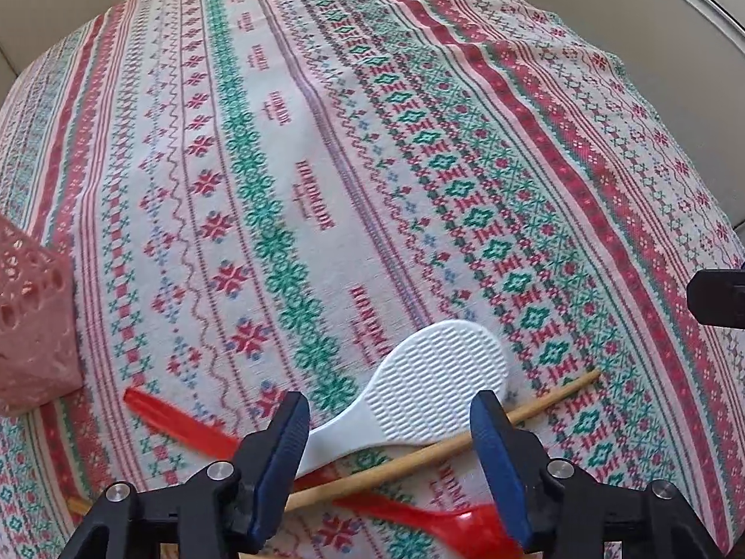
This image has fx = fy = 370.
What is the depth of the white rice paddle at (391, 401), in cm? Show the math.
Actual size ~ 3.5 cm
Endpoints: (371, 378), (429, 443)
Apparent size = sqrt((429 - 371)**2 + (443 - 378)**2) = 87 px
Depth = focal length * actual size / apparent size = 370 * 3.5 / 87 = 14.9 cm
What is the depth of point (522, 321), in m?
0.159
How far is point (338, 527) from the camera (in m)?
0.126
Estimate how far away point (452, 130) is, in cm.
19.0
